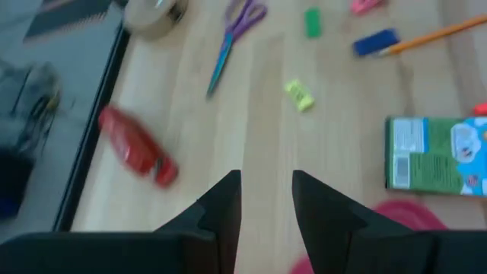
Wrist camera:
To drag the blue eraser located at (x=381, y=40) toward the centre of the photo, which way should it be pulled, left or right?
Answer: left
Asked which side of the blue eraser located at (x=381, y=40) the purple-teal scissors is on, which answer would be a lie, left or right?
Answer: right
